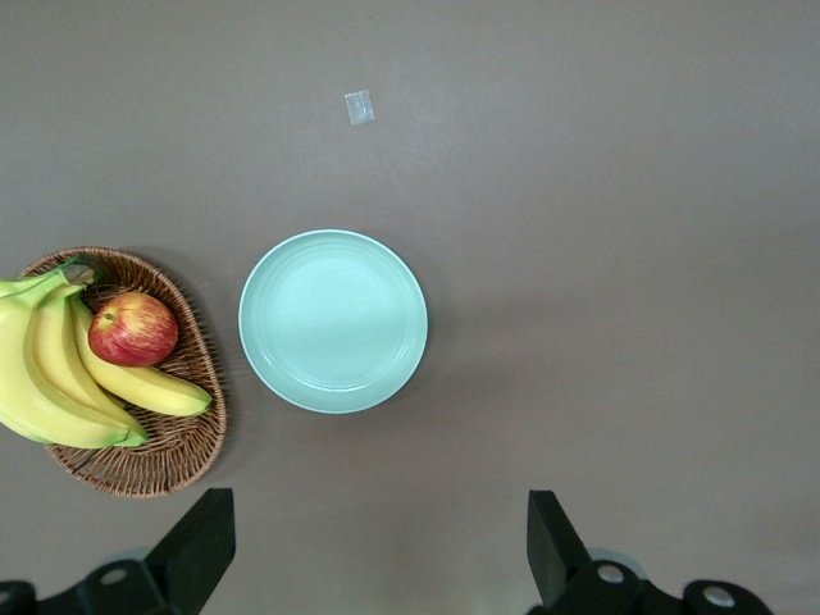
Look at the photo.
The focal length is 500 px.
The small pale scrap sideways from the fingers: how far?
4.4 cm left
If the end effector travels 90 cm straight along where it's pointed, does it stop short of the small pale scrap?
no
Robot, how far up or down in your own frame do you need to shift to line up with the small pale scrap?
23.9 cm up
